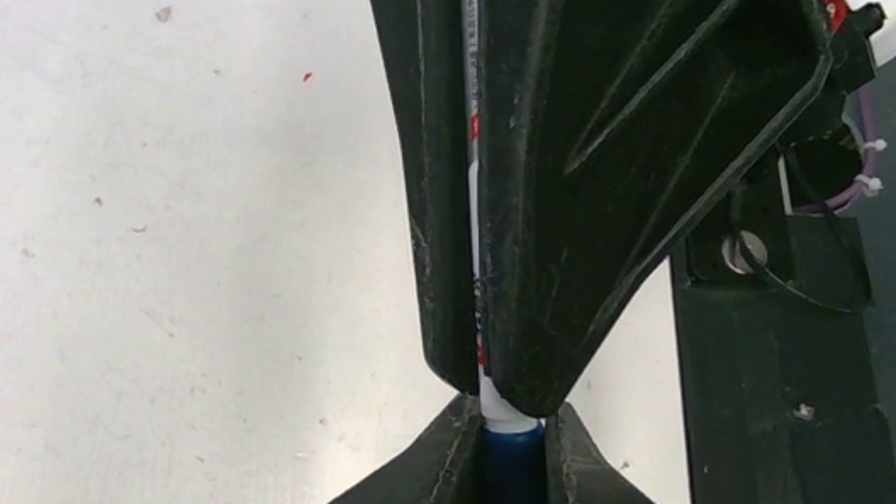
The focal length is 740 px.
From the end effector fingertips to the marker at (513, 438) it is 3.1 centimeters.
